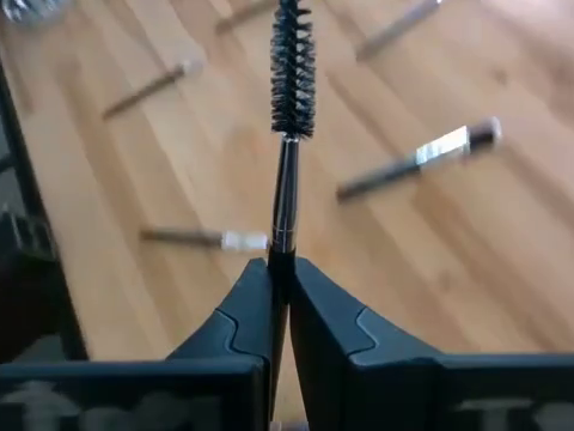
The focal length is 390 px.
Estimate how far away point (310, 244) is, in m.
0.334
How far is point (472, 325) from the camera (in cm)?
28.5
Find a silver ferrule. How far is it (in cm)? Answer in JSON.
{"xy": [287, 192], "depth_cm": 10.1}
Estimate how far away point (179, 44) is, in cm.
45.6
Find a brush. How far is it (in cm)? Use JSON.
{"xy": [472, 138], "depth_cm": 33.5}
